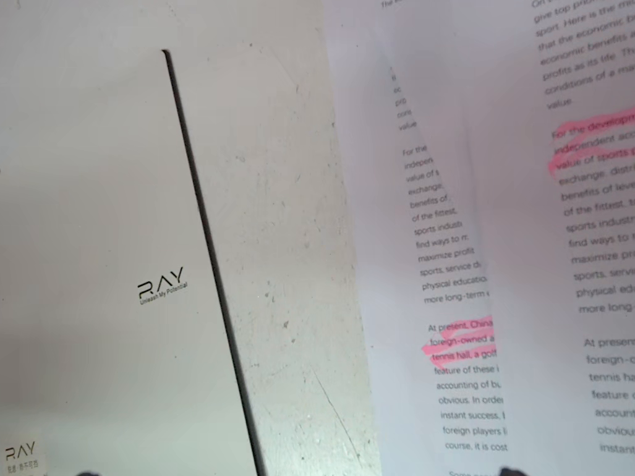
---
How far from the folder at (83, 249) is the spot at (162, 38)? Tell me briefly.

Best guess: 16.2 centimeters.

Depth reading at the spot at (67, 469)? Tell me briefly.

About 31.2 centimeters from the camera.

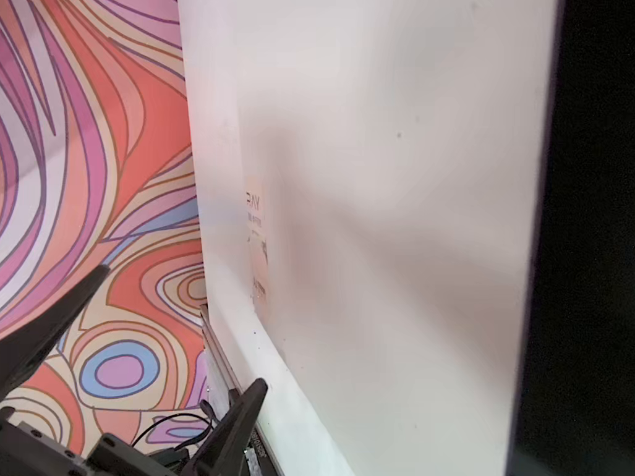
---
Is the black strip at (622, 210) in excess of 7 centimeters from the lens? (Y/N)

Y

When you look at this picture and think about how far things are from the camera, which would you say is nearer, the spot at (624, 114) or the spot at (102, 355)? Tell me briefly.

I'd say the spot at (624, 114).

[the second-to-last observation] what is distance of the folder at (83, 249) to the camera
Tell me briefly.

The camera is 32.0 centimeters from the folder at (83, 249).

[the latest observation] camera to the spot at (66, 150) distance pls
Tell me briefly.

Estimated at 56.0 centimeters.

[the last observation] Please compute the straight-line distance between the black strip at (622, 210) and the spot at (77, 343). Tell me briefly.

About 70.1 centimeters apart.

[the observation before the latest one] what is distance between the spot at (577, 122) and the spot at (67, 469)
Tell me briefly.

Roughly 39.9 centimeters in a straight line.

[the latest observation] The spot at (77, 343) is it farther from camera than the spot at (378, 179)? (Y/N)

Y

